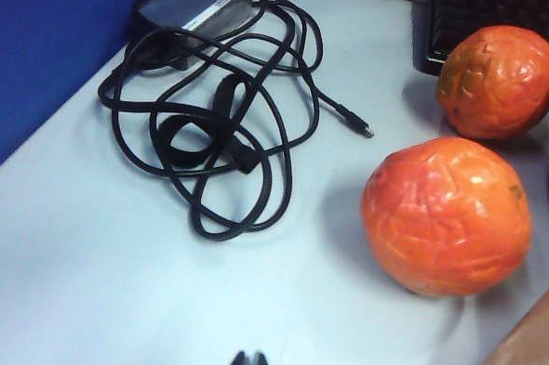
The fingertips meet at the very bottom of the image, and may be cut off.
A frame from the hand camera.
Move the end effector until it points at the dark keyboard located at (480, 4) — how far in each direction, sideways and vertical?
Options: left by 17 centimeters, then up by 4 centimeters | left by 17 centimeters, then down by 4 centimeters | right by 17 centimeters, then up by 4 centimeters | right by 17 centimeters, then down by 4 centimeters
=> right by 17 centimeters, then up by 4 centimeters
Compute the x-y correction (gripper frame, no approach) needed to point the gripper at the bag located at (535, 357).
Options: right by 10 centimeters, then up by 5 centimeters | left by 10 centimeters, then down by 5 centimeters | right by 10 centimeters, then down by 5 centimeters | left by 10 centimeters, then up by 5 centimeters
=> right by 10 centimeters, then down by 5 centimeters
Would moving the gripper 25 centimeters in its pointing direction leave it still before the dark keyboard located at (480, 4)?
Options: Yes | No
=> Yes
